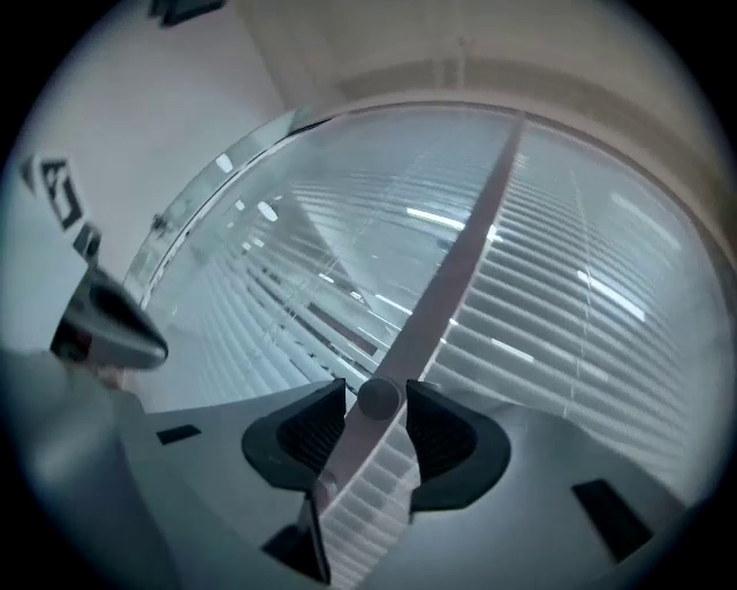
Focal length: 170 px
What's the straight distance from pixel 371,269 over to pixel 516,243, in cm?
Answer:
18.9 cm
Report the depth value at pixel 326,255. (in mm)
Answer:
253 mm
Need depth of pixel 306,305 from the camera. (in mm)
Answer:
222 mm
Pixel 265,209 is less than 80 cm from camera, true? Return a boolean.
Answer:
true
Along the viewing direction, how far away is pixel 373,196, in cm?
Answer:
28.8 cm
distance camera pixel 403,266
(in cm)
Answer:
20.7 cm
